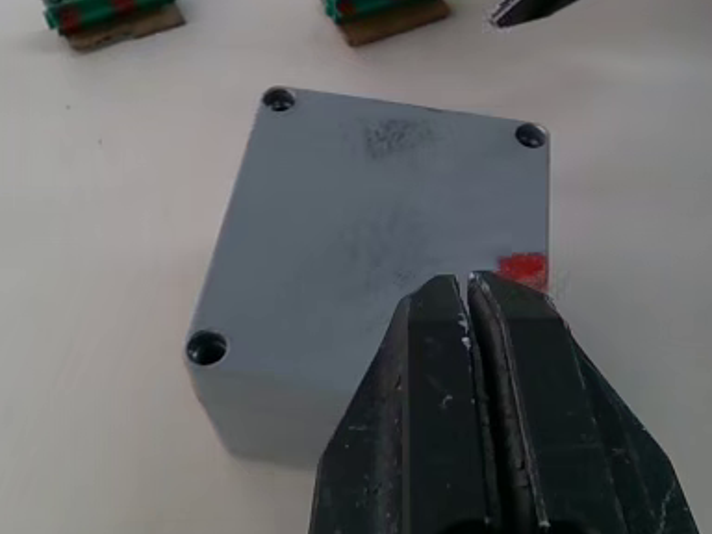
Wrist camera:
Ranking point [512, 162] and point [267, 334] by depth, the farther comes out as point [512, 162].
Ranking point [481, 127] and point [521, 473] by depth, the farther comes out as point [481, 127].
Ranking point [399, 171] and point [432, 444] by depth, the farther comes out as point [399, 171].
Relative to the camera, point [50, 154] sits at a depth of 9.4 inches.
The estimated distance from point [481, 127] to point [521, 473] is 5.0 inches.
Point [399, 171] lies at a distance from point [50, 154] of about 5.2 inches.
